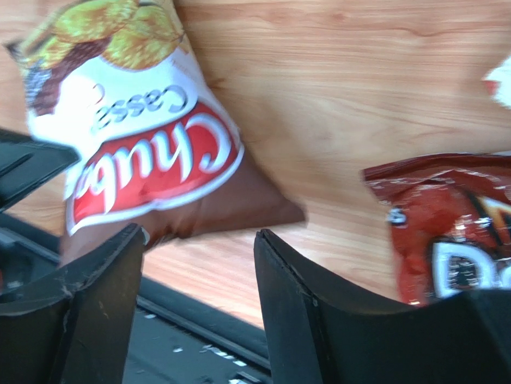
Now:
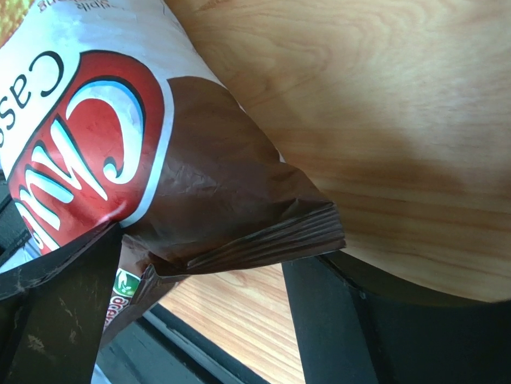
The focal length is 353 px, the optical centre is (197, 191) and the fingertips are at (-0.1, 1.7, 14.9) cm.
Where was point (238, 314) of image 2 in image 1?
[187, 261]
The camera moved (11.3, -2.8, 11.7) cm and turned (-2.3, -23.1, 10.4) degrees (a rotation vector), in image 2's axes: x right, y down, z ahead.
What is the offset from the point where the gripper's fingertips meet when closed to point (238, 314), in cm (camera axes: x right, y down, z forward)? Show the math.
In image 1: (187, 261)
Lens distortion: small
Without the rotation = (187, 261) rotated by (2.3, 23.1, -10.4) degrees = (348, 238)
Disparity in x = 348 - 238 = 110 px
Pixels from centre = 348 - 197 = 151 px
Depth = (focal length * move right - pixels from centre * move ahead) / disparity = (353 * 11.3 - 151 * 11.7) / 110 = (3988.9 - 1766.7) / 110 = 2222.2 / 110 = 20.2 cm
Right of the camera = (x - centre x) * depth / focal length = (238 - 197) * 20.2 / 353 = 2.3 cm
Down from the camera = (y - centre y) * depth / focal length = (314 - 191) * 20.2 / 353 = 7.0 cm
From the fingertips = (right, down, depth) - fingertips = (2.3, 7.0, 20.2) - (-0.1, 1.7, 14.9) = (2.4, 5.3, 5.3) cm
Is that point where the fingertips would close? no
